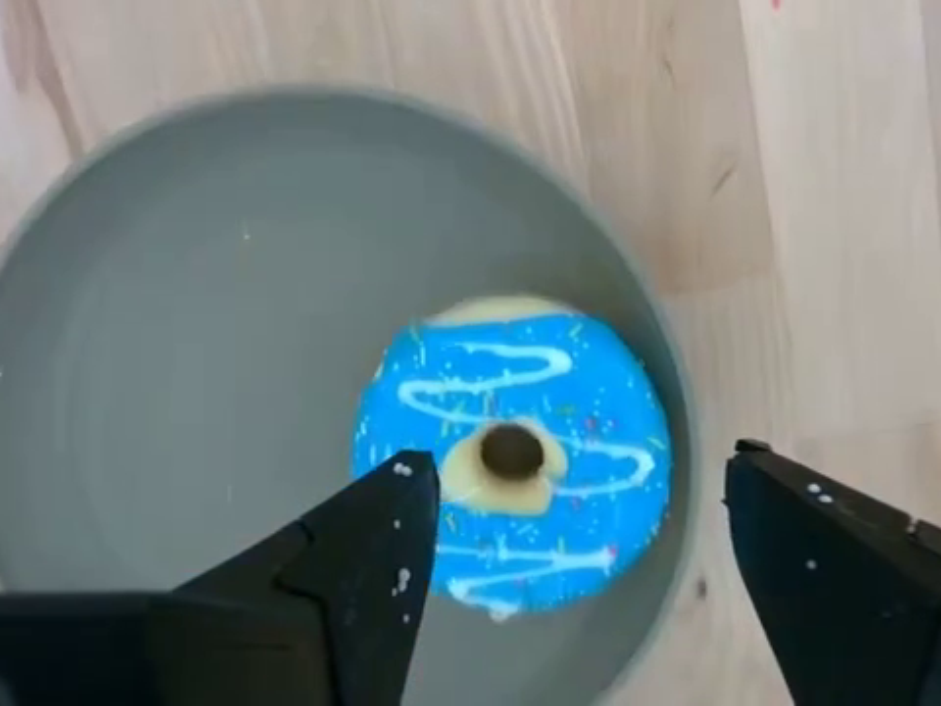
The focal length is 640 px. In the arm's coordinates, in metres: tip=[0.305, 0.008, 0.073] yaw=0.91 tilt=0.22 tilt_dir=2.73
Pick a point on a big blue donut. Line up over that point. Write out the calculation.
Big blue donut: at (514, 455)
Where the gripper would land: (574, 404)
Offset right in the picture ≈ -0.015 m
Offset up in the picture ≈ -0.014 m
Picture right, in the arm's axes = (cos(yaw), sin(yaw)) = (cos(0.91), sin(0.91)) = (0.614, 0.790)
Picture up, in the arm's axes = (-sin(yaw), cos(yaw)) = (-0.790, 0.614)
Move = offset right * picture right + offset up * picture up = -0.015 * (0.614, 0.790) + (-0.014) * (-0.790, 0.614) = (0.002, -0.020) m
Target = tip + move = (0.305, 0.008) + (0.002, -0.020) = (0.307, -0.012) m
Length of the move = sqrt(0.002^2 + (-0.020)^2) = 0.02010 m
Lined up before moving (within 0.02 m)? 0.02010 >= 0.02, so no
